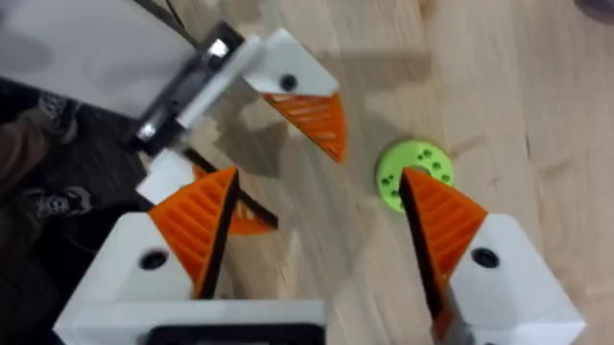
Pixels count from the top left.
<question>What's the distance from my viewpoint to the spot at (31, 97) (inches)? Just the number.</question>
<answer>47.1</answer>
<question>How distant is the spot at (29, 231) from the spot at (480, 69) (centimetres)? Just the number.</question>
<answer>146.9</answer>
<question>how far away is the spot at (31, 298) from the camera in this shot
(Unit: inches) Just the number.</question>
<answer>54.7</answer>
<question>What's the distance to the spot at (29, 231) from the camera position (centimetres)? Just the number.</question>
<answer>121.6</answer>
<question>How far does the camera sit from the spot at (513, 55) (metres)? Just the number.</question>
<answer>0.378</answer>
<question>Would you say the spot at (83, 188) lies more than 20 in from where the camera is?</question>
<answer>Yep.</answer>
